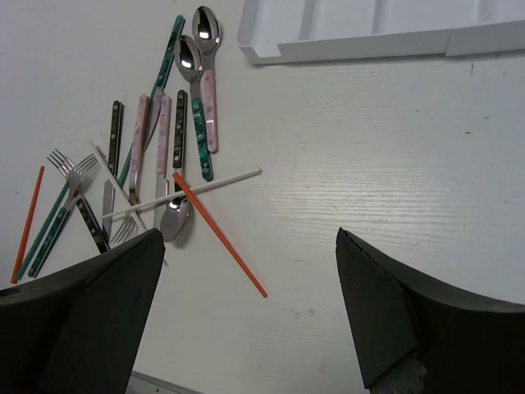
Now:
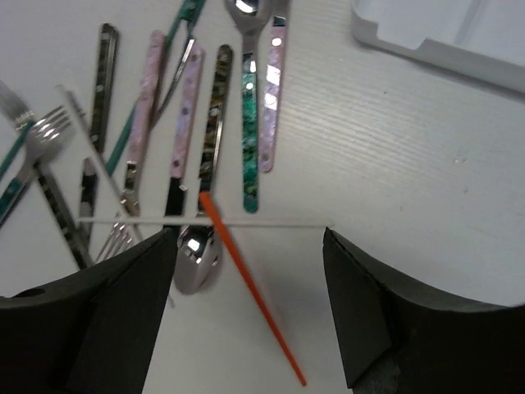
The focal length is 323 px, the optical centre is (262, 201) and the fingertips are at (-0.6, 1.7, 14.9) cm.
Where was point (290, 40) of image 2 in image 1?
[217, 78]
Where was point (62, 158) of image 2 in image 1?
[92, 187]
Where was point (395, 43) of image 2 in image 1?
[270, 56]
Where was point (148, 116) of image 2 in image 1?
[141, 142]
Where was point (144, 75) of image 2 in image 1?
[137, 120]
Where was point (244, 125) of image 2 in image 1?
[196, 127]
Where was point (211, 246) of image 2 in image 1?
[184, 203]
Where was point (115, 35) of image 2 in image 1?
[120, 106]
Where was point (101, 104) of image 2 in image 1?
[114, 145]
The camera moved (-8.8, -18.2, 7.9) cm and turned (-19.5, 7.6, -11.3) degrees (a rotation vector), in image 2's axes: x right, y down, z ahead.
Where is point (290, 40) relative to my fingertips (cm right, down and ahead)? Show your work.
In image 1: (217, 78)
Lens distortion: small
Without the rotation = (217, 78) rotated by (19.5, -7.6, 11.3) degrees = (201, -93)
Parallax in y = -93 - 40 = -133 px
Pixels from centre = -93 - 201 = -294 px
Depth = (focal length * move down - pixels from centre * move ahead) / parallax = (323 * (-18.2) - (-294) * 7.9) / (-133) = (-5878.6 - (-2322.6)) / (-133) = -3556 / (-133) = 26.7 cm
Right of the camera = (x - centre x) * depth / focal length = (290 - 262) * 26.7 / 323 = 2.3 cm
Down from the camera = (y - centre y) * depth / focal length = (40 - 201) * 26.7 / 323 = -13.3 cm
From the fingertips = (right, down, depth) - fingertips = (2.3, -13.3, 26.7) - (-0.6, 1.7, 14.9) = (2.9, -15.0, 11.8) cm
Between the fingers? no
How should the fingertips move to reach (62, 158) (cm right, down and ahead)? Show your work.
In image 1: (92, 187)
Lens distortion: small
Without the rotation = (92, 187) rotated by (19.5, -7.6, 11.3) degrees = (31, 18)
Parallax in y = 18 - 158 = -140 px
Pixels from centre = 18 - 201 = -183 px
Depth = (focal length * move down - pixels from centre * move ahead) / parallax = (323 * (-18.2) - (-183) * 7.9) / (-140) = (-5878.6 - (-1445.7)) / (-140) = -4432.9 / (-140) = 31.7 cm
Right of the camera: about -20.0 cm
Down from the camera: about -4.3 cm
From the fingertips = (right, down, depth) - fingertips = (-20.0, -4.3, 31.7) - (-0.6, 1.7, 14.9) = (-19.4, -6.0, 16.8) cm
Between the fingers? no
